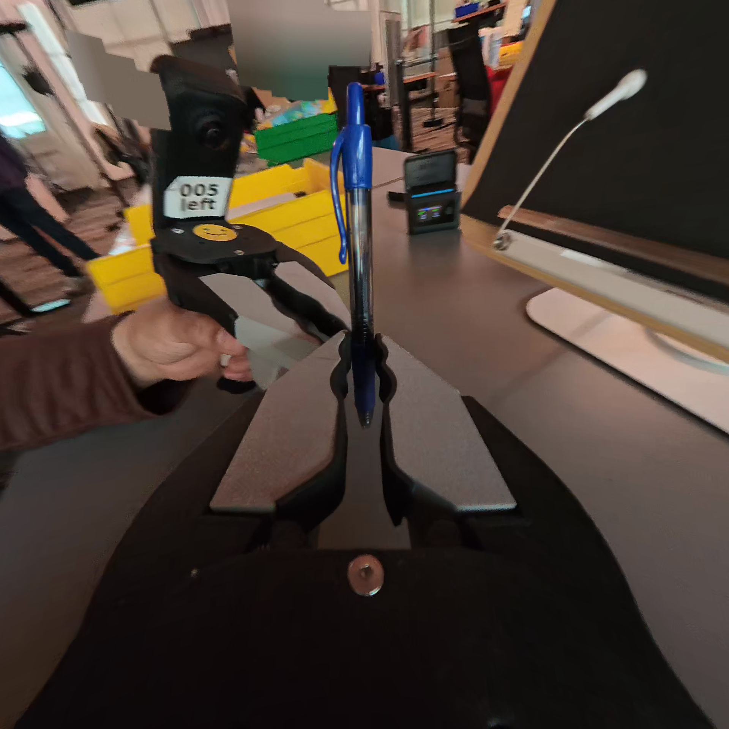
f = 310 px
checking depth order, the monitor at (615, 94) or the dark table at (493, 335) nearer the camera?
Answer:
monitor
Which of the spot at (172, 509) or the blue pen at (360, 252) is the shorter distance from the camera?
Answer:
spot at (172, 509)
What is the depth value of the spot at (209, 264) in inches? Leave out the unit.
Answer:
7.2
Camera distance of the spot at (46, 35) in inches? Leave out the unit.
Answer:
157.6
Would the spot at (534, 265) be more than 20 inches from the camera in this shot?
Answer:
No.
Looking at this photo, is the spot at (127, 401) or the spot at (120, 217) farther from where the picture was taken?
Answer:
spot at (120, 217)
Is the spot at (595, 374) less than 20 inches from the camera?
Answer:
Yes.
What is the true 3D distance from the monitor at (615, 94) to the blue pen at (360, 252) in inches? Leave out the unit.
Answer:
6.6
